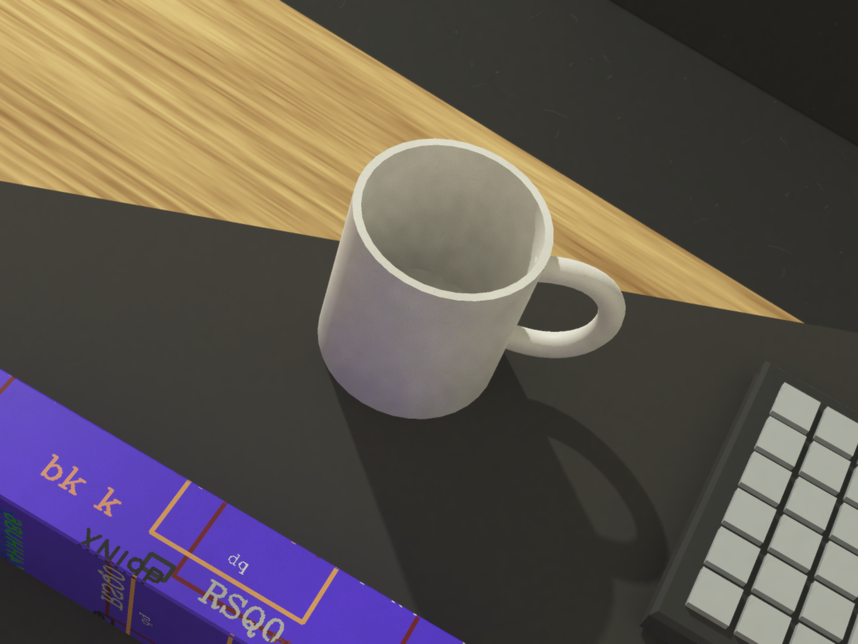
- breadth of the mug: 9.8 cm.
